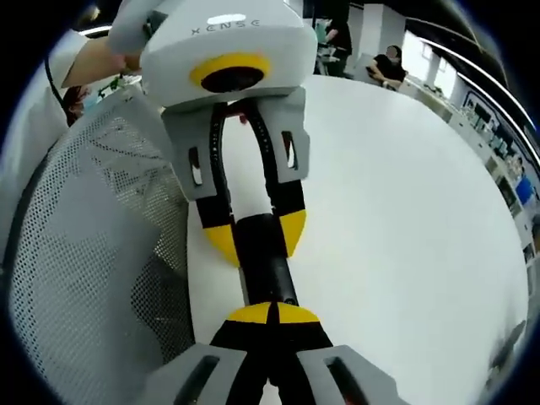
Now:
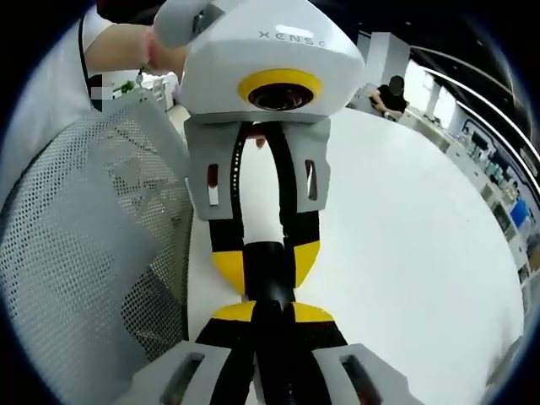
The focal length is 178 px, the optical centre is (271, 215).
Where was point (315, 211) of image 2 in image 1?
[297, 180]
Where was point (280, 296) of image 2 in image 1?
[275, 268]
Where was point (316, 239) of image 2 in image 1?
[302, 208]
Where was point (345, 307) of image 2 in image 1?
[340, 278]
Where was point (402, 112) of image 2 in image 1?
[401, 81]
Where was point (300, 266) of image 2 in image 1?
[289, 235]
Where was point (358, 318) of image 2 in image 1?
[353, 289]
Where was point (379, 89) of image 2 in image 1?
[375, 58]
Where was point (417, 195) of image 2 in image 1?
[416, 164]
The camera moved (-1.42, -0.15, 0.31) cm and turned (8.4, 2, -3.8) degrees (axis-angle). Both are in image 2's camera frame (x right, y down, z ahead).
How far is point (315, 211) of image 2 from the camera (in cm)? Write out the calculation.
Match in image 1: (297, 180)
Lens distortion: small
With the camera's turn undone = (297, 180) rotated by (-8.4, -2, 3.8) degrees = (292, 208)
Disparity in x = 292 - 315 = -23 px
Pixels from centre = 292 - 271 = 21 px
Depth = (focal length * move right - pixels from centre * move ahead) / disparity = (178 * (-1.42) - 21 * 0.31) / (-23) = (-252.76 - 6.51) / (-23) = -259.27 / (-23) = 11.3 cm
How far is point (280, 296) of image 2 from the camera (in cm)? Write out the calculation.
Match in image 1: (275, 268)
Lens distortion: too large to triangulate
Depth by eye ≈ 13.7 cm
